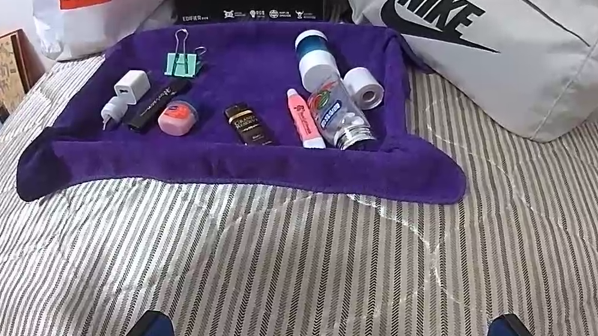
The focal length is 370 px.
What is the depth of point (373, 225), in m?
0.262
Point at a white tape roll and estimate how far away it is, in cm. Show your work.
Pixel: (364, 86)
Endpoints: (349, 70), (378, 105)
Size in pixels = sqrt((378 - 349)^2 + (105 - 70)^2) = 45 px
Physical size ≈ 4.1 cm
Depth = focal length * physical size / size in pixels = 370 * 4.1 / 45 = 33.7 cm
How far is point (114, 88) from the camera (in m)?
0.332
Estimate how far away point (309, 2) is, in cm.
41.7
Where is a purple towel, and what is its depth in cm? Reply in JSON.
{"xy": [216, 160], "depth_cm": 26.2}
